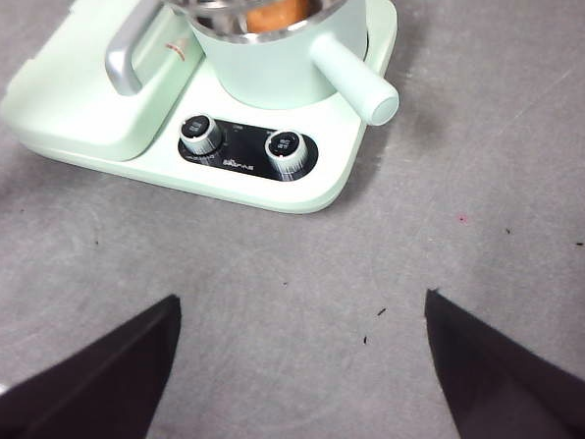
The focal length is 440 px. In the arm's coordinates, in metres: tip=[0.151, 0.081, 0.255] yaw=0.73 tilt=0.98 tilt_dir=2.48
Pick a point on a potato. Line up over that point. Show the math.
Potato: pixel (277, 6)
Going straight down, the gripper lands at: (384, 423)
Error right in the image ~ -0.048 m
Error up in the image ~ 0.293 m
Image right, in the arm's axes = (cos(yaw), sin(yaw)) = (cos(0.73), sin(0.73)) = (0.745, 0.667)
Image up, in the arm's axes = (-sin(yaw), cos(yaw)) = (-0.667, 0.745)
Move = error right * image right + error up * image up = -0.048 * (0.745, 0.667) + 0.293 * (-0.667, 0.745) = (-0.231, 0.186) m
New position = tip + move = (0.151, 0.081) + (-0.231, 0.186) = (-0.080, 0.267) m
Distance to move = sqrt((-0.231)**2 + 0.186**2) = 0.297 m
Lined up to begin with (within 0.02 m)? 0.297 >= 0.02, so no
